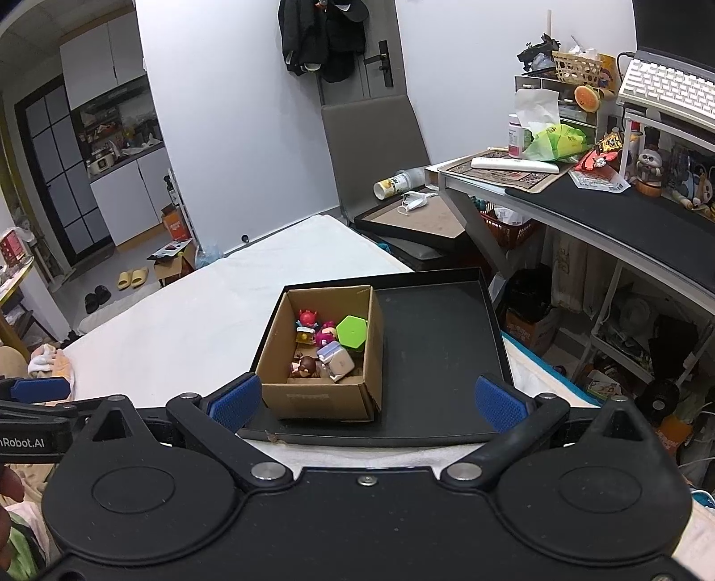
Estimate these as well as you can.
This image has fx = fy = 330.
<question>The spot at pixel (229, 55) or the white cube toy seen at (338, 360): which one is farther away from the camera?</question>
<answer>The spot at pixel (229, 55).</answer>
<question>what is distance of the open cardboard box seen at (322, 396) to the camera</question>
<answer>40.3 cm.</answer>
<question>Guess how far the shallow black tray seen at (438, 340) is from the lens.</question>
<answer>55.1 cm.</answer>
